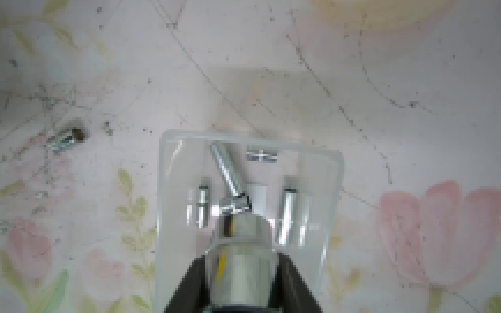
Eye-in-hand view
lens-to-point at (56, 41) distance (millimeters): 183
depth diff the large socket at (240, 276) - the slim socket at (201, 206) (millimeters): -125
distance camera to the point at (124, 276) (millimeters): 231
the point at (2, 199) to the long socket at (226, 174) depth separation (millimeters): 29
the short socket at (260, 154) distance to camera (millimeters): 186
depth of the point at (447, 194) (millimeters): 195
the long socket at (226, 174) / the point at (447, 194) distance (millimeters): 196
